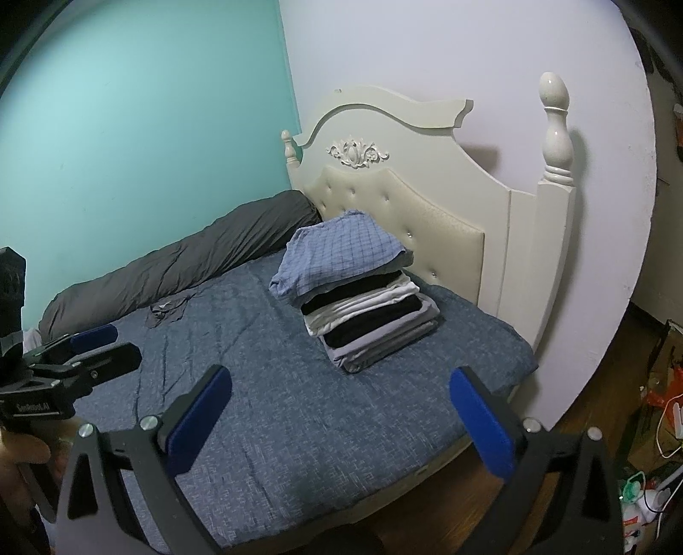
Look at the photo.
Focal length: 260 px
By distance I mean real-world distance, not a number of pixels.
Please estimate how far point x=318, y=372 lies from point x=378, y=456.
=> Roughly 25.4 cm.
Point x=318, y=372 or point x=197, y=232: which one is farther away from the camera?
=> Point x=197, y=232.
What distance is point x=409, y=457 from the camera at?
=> Roughly 37.5 cm.
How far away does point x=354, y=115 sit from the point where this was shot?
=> Roughly 71.3 cm.
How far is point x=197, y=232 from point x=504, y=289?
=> Roughly 148.6 cm.
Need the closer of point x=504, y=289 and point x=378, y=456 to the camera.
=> Point x=378, y=456.
